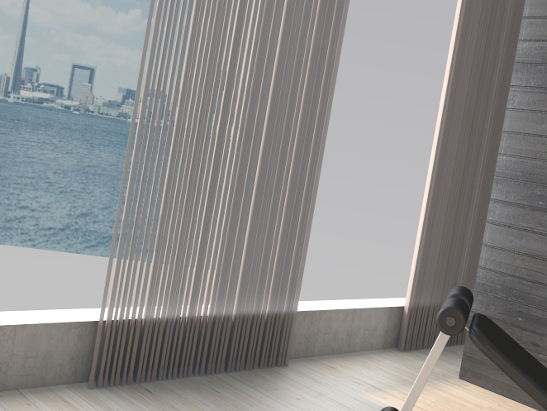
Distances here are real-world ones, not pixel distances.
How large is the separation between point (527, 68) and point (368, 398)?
6.30 ft

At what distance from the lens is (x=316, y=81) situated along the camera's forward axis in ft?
11.8

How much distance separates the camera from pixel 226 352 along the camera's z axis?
358 cm

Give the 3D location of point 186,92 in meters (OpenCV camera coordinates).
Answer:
(-0.37, -0.48, 3.12)

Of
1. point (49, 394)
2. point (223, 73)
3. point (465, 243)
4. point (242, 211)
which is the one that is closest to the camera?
point (49, 394)

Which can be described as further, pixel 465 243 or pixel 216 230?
pixel 465 243

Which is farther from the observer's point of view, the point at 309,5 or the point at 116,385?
the point at 309,5

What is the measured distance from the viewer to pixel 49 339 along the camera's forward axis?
3.01 m

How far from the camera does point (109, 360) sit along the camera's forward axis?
3116 mm

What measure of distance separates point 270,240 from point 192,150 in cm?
63

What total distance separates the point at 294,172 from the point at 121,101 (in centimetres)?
2939

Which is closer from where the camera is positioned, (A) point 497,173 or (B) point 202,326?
(B) point 202,326

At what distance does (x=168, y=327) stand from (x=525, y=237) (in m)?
1.89

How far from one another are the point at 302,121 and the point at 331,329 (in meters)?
1.23

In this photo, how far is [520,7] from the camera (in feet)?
15.3

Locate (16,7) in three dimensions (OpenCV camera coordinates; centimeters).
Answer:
(-1052, -813, 3075)

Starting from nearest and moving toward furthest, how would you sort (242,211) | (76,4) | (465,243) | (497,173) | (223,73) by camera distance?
(223,73)
(242,211)
(497,173)
(465,243)
(76,4)

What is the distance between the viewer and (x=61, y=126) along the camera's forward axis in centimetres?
3160

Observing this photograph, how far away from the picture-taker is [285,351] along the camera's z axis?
383cm

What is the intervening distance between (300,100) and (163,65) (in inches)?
30.8

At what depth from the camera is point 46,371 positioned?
3031 millimetres

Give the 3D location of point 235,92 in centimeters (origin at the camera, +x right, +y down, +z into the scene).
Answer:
(-17, -51, 330)

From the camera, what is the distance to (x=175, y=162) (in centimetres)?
319
